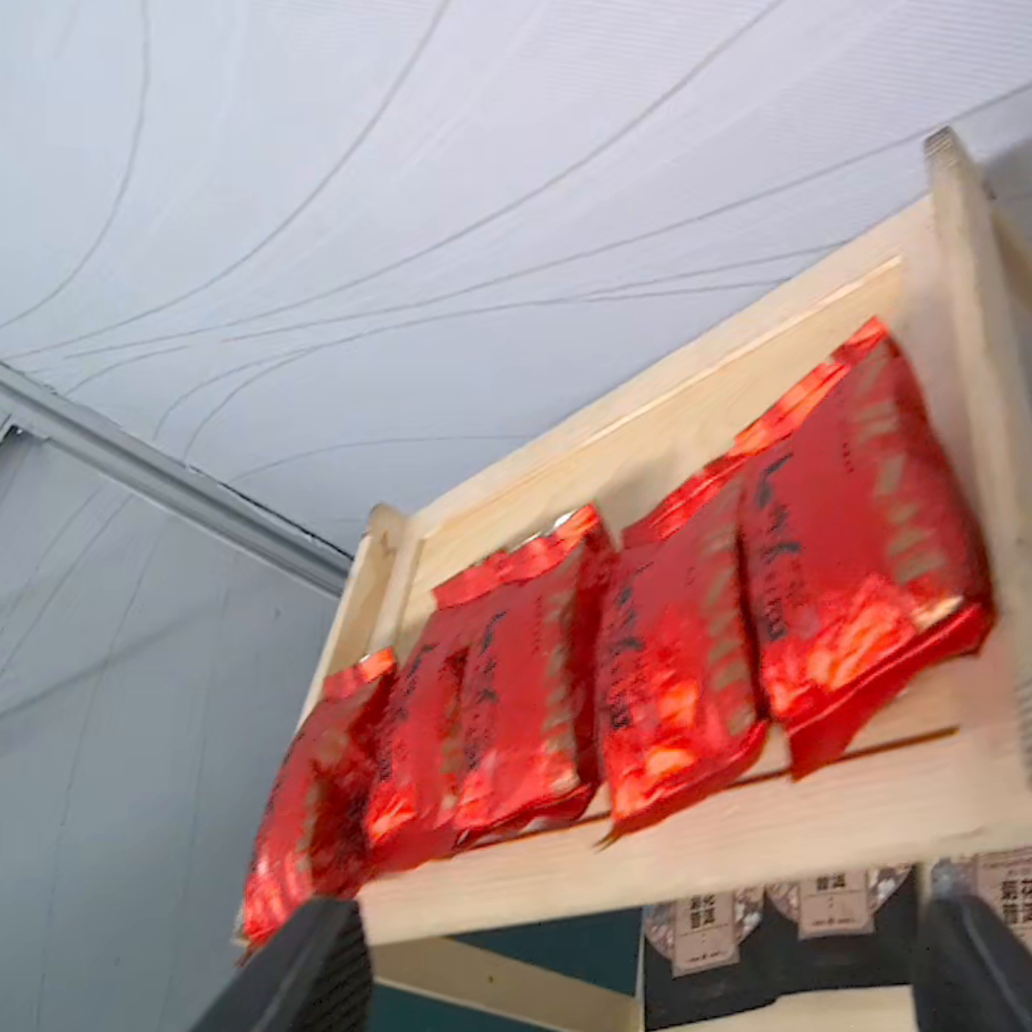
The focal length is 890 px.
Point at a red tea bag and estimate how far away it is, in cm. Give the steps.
Pixel: (859, 541)
Edge pixels: (747, 580), (961, 502)
Size in the image = √((961 - 747)² + (580 - 502)²) = 228 px
Real size ≈ 5.0 cm
Depth = focal length · real size / size in the image = 890 · 5.0 / 228 = 19.5 cm
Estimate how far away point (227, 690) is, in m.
0.819
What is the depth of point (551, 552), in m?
0.288
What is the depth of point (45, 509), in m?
0.759
